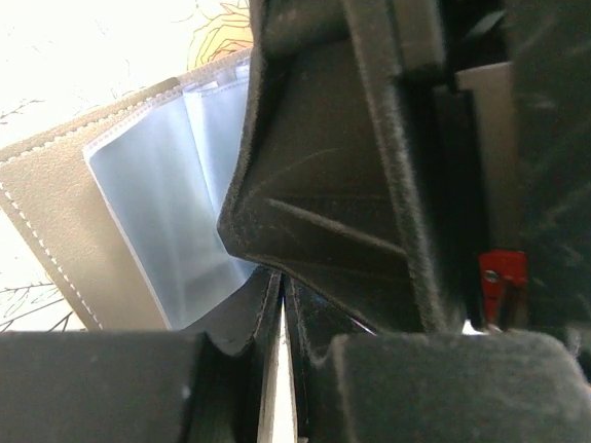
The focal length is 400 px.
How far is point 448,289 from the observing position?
0.066 m

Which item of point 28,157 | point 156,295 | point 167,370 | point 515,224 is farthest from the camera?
point 156,295

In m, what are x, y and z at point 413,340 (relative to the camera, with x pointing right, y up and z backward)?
(0.010, -0.010, -0.034)

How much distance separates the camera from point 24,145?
0.347 ft

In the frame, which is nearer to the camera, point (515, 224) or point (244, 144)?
point (515, 224)

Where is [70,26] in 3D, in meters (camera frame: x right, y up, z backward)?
(-0.061, 0.053, -0.106)

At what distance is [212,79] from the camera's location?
0.128 meters

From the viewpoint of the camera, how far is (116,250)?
0.406 feet

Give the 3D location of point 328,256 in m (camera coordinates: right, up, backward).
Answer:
(0.008, -0.008, -0.096)

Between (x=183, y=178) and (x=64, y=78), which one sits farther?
(x=183, y=178)

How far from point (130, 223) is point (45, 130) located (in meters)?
0.034

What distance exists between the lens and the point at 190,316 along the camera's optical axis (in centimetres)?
14.0

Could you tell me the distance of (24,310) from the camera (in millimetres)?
113

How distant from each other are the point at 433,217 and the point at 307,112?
0.103 ft

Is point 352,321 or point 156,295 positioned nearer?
point 352,321

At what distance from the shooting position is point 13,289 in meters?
0.111

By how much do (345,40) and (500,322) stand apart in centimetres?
5.0

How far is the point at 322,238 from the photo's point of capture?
0.304ft

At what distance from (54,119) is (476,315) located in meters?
0.114

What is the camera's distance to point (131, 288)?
129mm

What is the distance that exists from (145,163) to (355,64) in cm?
7.8

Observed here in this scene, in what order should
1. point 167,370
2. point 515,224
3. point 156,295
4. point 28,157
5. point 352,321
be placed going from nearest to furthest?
point 167,370, point 515,224, point 352,321, point 28,157, point 156,295

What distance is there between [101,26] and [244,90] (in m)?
0.046
